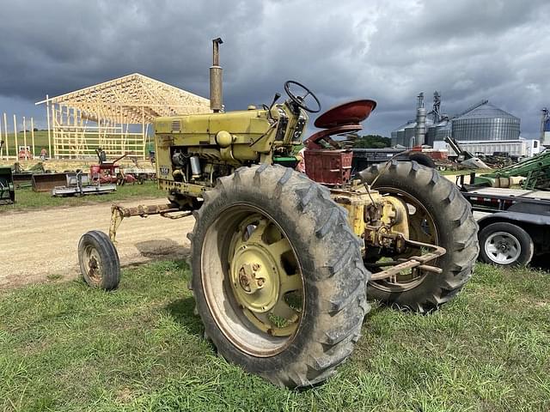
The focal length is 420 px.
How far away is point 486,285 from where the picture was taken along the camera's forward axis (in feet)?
16.6

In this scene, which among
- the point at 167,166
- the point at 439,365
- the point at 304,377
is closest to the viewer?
the point at 304,377

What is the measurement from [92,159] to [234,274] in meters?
23.0

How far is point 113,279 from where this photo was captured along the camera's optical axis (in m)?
4.66

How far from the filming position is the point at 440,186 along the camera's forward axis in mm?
3814

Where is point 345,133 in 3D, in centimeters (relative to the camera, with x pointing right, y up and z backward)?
(66, 68, -399)

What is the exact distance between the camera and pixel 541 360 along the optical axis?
3215 mm

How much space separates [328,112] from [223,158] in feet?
4.73

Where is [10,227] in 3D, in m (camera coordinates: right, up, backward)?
(-5.48, -0.44, -8.80)

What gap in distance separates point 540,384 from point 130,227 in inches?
299

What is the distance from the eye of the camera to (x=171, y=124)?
210 inches

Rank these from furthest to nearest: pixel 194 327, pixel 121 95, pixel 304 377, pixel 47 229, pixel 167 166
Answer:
pixel 121 95, pixel 47 229, pixel 167 166, pixel 194 327, pixel 304 377

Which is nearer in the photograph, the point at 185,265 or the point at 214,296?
the point at 214,296

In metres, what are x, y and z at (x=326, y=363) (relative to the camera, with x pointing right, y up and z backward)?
(0.30, -0.90, -2.42)

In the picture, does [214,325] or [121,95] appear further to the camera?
[121,95]

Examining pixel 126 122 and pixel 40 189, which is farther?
pixel 126 122

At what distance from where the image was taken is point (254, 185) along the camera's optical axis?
2.78m

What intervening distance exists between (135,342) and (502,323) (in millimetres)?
3238

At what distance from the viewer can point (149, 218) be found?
9953 millimetres

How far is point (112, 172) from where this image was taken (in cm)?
1593

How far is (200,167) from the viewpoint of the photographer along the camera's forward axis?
17.0ft

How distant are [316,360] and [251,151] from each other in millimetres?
2575

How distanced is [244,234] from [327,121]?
1407mm
